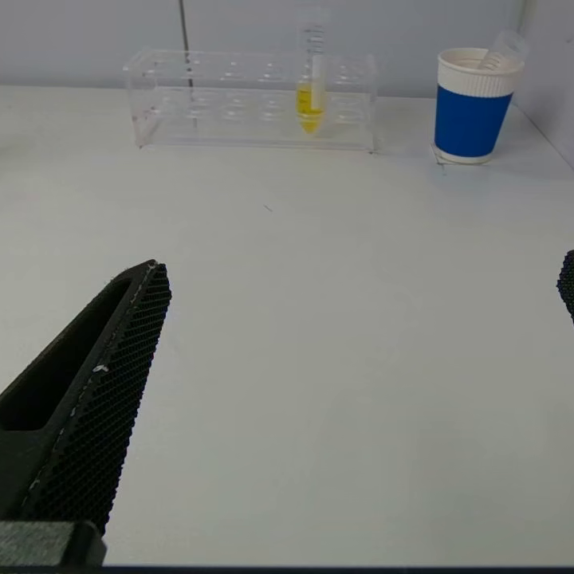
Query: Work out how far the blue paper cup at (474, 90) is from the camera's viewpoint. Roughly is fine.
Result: 45 centimeters
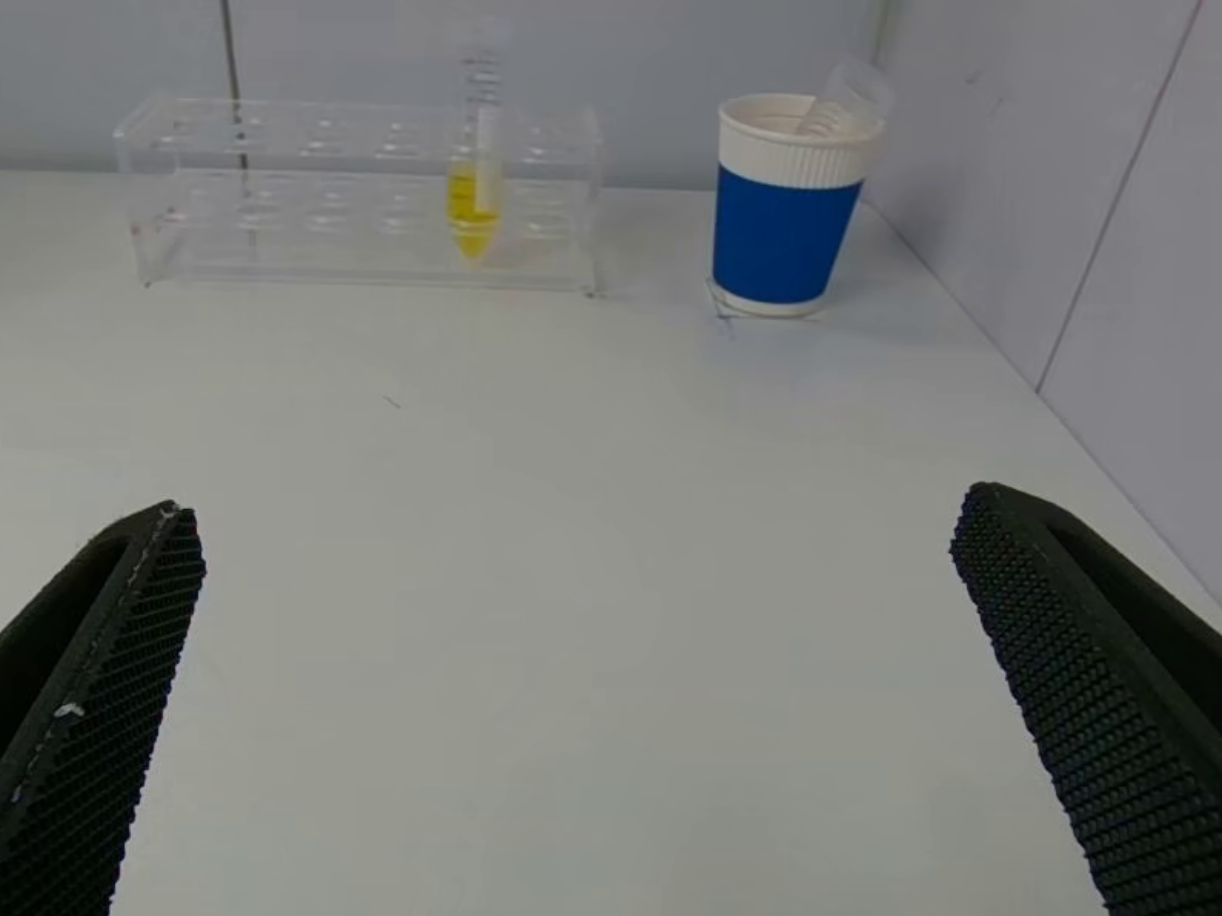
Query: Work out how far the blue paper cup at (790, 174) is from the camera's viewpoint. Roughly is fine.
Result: 45 centimeters
